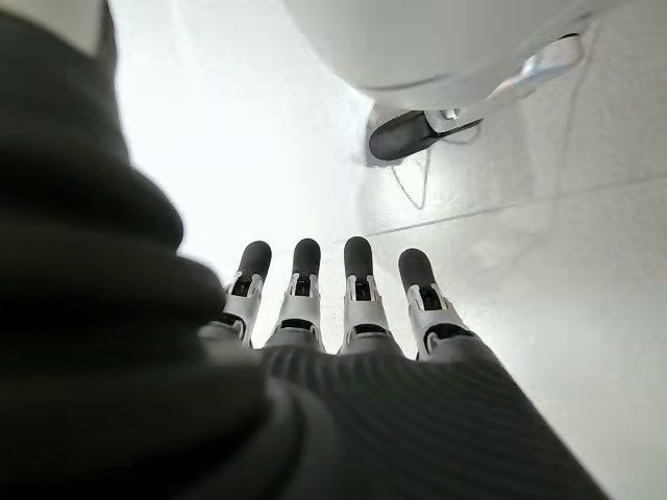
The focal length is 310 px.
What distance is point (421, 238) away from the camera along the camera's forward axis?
492 mm

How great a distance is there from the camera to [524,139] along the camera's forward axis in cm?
42.1

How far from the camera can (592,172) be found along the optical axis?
0.406m

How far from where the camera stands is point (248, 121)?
0.564 metres

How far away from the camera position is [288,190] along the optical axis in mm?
564

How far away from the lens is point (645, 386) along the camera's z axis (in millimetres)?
437

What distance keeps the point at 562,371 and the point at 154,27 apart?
90.7 centimetres

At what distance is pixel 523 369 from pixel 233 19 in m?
0.747

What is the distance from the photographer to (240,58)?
1.777 ft

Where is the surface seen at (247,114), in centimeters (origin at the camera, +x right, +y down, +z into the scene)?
(-10.5, -25.0, 56.1)

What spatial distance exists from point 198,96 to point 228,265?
0.328 meters

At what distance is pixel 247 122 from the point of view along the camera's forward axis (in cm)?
56.4

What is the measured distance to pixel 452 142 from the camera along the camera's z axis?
17.70 inches

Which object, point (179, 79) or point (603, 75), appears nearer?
point (603, 75)

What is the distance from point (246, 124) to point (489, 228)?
0.441 meters

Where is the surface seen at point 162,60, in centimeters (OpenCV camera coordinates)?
(-27.2, -36.3, 58.8)

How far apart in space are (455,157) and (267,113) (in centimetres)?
32.1

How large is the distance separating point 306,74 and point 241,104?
0.131 m

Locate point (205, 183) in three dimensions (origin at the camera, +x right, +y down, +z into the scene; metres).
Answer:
(-0.200, -0.138, 0.622)
